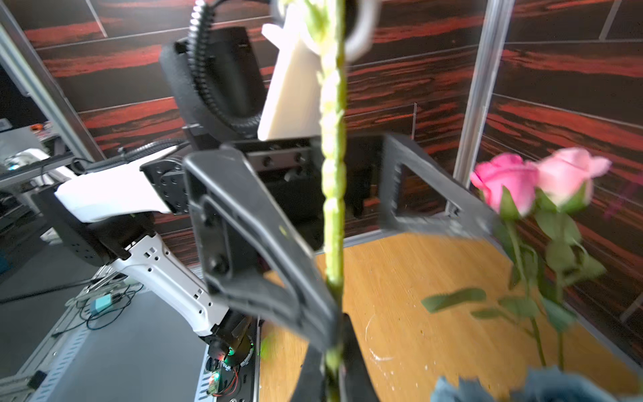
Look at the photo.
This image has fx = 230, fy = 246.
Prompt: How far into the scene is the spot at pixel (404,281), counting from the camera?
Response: 63.2cm

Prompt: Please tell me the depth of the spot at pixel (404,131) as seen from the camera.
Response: 68.6cm

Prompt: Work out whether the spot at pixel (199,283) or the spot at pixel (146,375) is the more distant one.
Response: The spot at pixel (146,375)

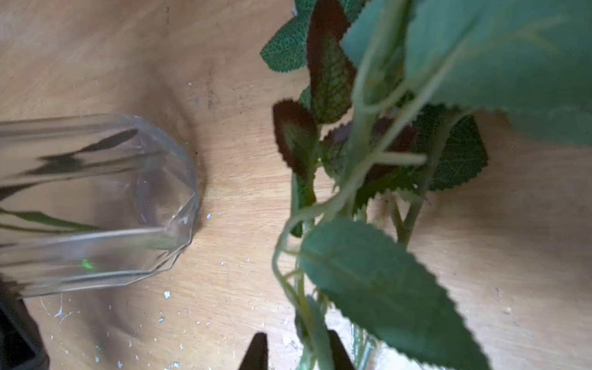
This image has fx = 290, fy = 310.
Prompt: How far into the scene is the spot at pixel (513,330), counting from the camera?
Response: 11.5cm

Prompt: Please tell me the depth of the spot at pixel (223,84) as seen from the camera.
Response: 18.8cm

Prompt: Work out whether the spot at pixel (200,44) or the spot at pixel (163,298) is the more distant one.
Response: The spot at pixel (163,298)

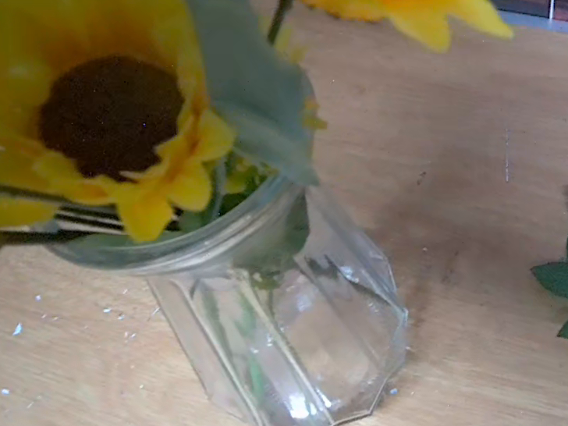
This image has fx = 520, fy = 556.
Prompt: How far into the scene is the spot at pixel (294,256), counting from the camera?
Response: 22.7cm

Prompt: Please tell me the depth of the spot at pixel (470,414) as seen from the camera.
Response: 27.8cm

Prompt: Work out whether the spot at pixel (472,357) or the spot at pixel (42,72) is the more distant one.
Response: The spot at pixel (472,357)

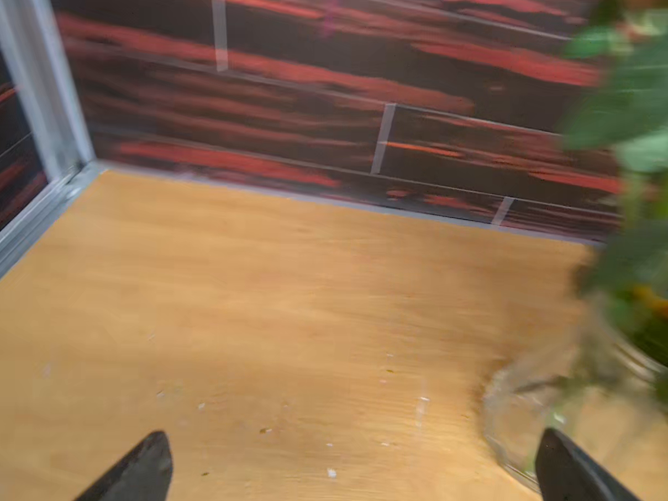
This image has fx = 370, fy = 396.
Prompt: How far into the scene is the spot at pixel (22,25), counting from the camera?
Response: 44.2cm

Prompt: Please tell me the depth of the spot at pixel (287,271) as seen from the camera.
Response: 46.1cm

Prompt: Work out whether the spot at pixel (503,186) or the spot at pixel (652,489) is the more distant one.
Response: The spot at pixel (503,186)

